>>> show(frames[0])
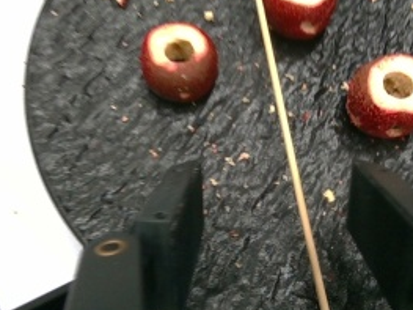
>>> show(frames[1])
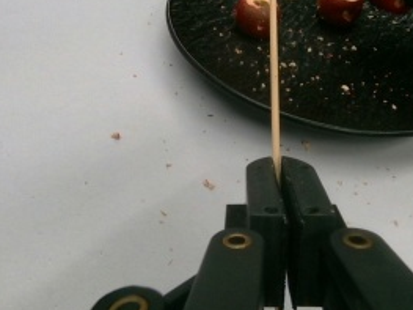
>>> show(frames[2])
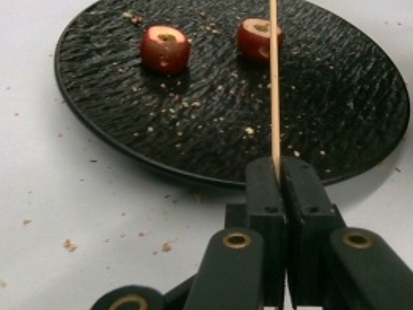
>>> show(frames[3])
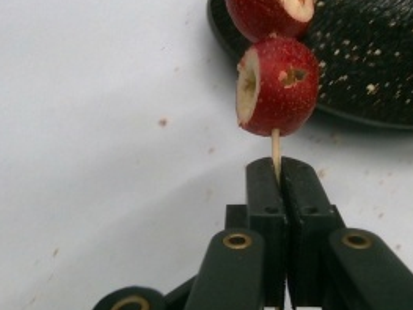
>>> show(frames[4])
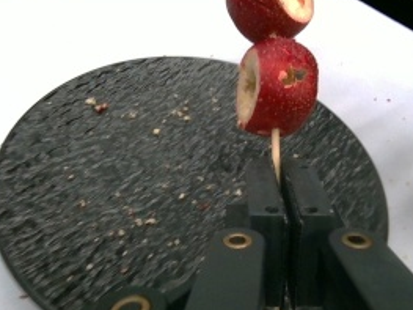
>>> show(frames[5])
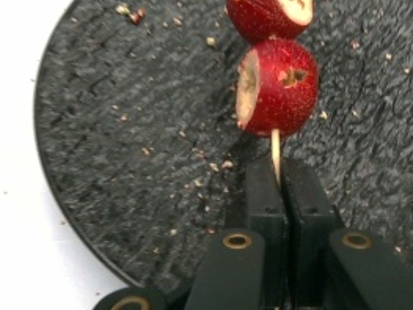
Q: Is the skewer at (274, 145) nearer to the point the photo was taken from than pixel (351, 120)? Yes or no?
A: yes
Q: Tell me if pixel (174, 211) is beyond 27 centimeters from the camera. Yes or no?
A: no
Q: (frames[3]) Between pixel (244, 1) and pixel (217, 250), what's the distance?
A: around 7.0 centimeters
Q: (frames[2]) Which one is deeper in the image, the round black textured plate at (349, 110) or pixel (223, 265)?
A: the round black textured plate at (349, 110)
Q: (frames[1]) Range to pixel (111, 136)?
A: around 17.8 centimeters
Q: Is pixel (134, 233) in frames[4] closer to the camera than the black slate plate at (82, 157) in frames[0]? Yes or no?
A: no
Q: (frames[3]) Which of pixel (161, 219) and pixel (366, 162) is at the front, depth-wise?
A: pixel (161, 219)
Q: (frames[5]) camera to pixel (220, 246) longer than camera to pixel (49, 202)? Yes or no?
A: no
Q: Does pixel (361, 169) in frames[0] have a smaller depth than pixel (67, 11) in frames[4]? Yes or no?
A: yes
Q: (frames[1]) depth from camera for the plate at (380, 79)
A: around 19.9 centimeters
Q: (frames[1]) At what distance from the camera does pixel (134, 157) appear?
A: around 16.9 centimeters
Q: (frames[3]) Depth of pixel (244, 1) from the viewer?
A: around 9.7 centimeters
